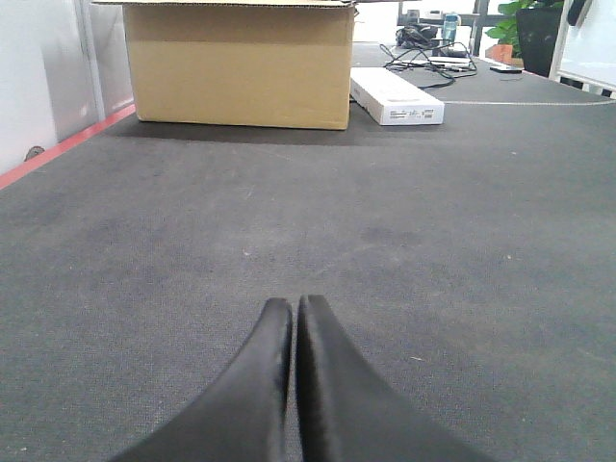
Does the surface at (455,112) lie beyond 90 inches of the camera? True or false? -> False.
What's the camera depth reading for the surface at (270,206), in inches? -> Approx. 25 inches.
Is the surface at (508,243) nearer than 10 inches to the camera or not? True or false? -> False.
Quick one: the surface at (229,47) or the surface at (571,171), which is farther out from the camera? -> The surface at (229,47).
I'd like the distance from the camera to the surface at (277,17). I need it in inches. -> Approx. 36 inches.
